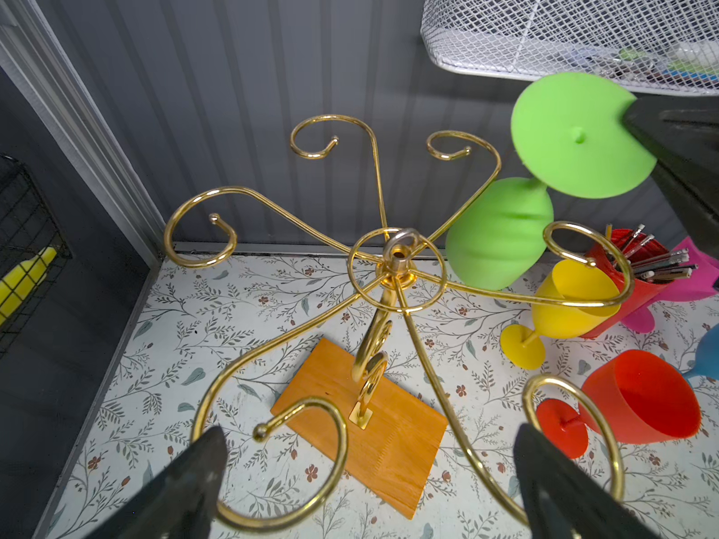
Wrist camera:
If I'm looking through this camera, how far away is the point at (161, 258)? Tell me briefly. 577 millimeters.
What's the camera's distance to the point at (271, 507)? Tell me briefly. Roughly 367 millimeters.
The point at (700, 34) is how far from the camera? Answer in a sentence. That's 293 millimeters.
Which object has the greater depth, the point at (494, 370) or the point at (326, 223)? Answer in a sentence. The point at (326, 223) is deeper.
